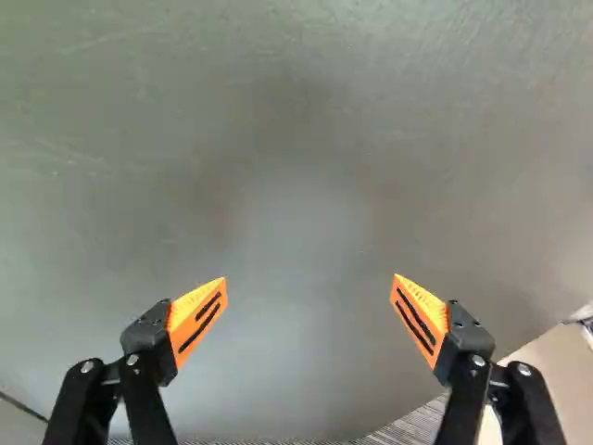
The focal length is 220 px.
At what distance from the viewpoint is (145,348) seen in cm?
10.5

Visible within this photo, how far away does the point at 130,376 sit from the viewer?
3.71 inches

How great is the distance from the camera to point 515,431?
0.09m

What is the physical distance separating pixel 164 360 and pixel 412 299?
15.1 centimetres

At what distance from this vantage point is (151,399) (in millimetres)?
86

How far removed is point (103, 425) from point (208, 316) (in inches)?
2.92

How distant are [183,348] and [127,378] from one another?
3.8 cm

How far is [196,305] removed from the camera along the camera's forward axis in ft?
0.46

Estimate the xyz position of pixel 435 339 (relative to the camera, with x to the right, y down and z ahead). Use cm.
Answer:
(7.3, 6.0, 12.3)

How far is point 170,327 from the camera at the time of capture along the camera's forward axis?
118 mm

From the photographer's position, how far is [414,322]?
145 millimetres

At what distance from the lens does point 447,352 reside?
11.3 centimetres

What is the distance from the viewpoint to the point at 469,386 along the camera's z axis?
0.301ft

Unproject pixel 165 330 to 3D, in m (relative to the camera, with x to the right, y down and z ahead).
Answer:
(-0.074, 0.052, 0.116)

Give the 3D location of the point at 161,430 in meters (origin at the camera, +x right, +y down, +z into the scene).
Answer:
(-0.051, 0.071, 0.076)

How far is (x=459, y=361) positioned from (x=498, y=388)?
18 millimetres
